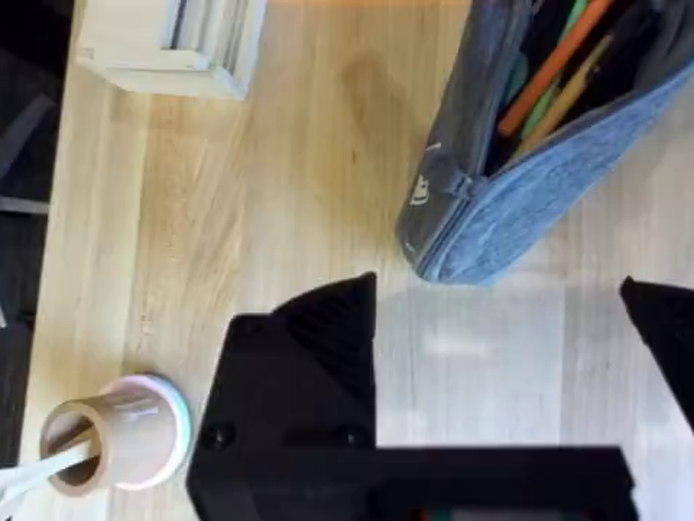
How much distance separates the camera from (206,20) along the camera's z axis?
387 mm

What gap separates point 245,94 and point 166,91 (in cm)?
6.8

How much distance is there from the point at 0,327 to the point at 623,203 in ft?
6.30

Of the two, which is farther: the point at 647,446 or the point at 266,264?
the point at 266,264

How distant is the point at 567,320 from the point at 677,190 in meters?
0.10

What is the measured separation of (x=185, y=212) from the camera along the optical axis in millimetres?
422

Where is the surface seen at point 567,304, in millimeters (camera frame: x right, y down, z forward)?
(139, 28, 324)

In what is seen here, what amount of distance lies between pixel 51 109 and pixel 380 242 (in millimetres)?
1748

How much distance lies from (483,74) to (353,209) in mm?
141

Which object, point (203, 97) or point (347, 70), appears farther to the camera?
point (203, 97)

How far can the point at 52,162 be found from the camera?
173.0 cm

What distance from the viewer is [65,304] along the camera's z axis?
0.45 metres

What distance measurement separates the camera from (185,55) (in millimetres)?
363

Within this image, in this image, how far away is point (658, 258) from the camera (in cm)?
31.1

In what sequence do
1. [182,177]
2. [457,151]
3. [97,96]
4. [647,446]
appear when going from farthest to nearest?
[97,96]
[182,177]
[647,446]
[457,151]

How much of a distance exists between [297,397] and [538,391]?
0.25 meters

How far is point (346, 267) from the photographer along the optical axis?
37.4 cm

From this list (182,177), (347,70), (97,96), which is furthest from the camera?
(97,96)

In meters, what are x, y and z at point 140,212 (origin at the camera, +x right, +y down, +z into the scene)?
(-0.165, -0.039, 0.436)

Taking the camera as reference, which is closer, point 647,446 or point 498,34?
point 498,34

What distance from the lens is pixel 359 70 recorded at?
1.277 feet

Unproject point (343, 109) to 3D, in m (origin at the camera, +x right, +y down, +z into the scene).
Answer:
(-0.002, -0.111, 0.389)

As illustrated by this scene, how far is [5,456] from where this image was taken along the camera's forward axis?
1.66 metres
